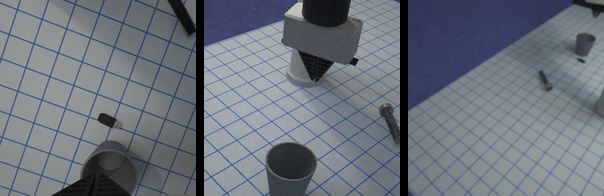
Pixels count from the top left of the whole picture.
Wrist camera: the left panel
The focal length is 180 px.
Query: Describe the move, relative to the hand, that would put the fingertips at the bolt at (183, 16).
A: right by 12.6 cm, down by 17.8 cm, forward by 18.1 cm B: left by 12.6 cm, down by 17.8 cm, forward by 18.1 cm C: left by 12.6 cm, up by 17.8 cm, forward by 18.1 cm D: right by 12.6 cm, up by 17.8 cm, forward by 18.1 cm
Result: D
Query: what's the forward distance to the USB stick at (108, 121) from the fingertips along the approach axis
A: 18.8 cm B: 33.2 cm
Result: A
Query: Could you tell me how far to the left or right the USB stick at (108, 121) is from the fingers in centimeters?
Result: Right by 0.1 cm.
